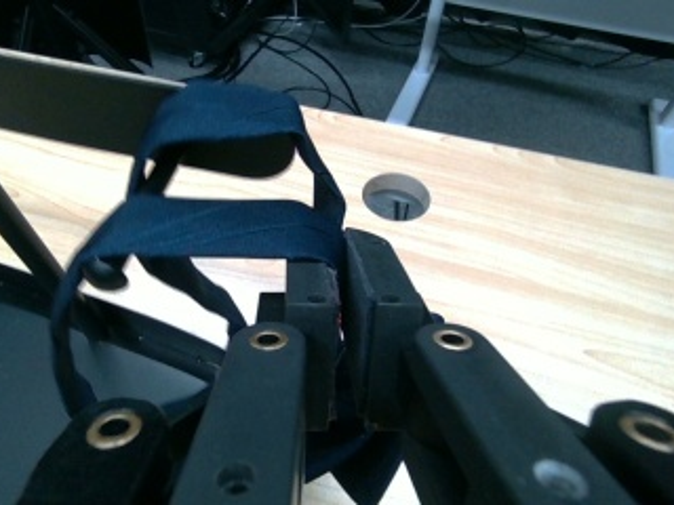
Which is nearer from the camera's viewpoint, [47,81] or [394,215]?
[47,81]

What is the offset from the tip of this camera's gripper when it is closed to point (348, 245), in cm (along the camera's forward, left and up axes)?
(-0.8, -0.4, 1.0)

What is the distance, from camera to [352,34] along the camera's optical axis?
5.811 ft

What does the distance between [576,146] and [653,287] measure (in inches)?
49.71

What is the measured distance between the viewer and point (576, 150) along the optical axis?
140.3cm

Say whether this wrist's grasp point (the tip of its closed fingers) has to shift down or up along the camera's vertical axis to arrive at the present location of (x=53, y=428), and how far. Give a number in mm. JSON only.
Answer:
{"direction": "down", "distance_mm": 84}

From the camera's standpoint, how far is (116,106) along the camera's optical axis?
0.10 m

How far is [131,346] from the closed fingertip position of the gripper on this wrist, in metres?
0.19

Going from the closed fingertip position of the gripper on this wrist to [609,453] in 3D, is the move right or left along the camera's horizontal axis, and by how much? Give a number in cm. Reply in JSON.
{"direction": "right", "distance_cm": 3.4}

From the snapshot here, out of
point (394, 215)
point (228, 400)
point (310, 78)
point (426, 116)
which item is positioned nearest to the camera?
point (228, 400)

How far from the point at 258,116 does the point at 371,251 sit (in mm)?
37

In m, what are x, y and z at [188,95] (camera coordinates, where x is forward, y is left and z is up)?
(0.083, 0.028, 0.029)

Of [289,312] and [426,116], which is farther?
[426,116]

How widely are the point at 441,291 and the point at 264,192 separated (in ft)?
0.48

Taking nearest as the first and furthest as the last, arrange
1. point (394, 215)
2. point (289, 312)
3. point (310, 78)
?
point (289, 312) < point (394, 215) < point (310, 78)

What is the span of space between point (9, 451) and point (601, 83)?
74.46 inches

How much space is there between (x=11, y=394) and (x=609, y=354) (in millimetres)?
338

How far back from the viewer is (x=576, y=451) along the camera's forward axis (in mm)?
53

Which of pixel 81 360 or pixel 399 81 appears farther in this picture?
pixel 399 81

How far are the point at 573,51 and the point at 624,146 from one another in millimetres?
532

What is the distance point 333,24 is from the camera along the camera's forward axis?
1527mm

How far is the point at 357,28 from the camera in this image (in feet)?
5.92

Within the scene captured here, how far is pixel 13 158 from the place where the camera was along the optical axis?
35.2 cm

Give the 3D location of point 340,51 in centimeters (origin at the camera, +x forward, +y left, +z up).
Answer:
(169.2, -0.9, 74.2)

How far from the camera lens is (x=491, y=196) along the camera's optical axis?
0.35 metres

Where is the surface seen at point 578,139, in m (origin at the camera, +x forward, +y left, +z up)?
(1.435, -0.718, 0.338)

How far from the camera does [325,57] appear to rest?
1655 millimetres
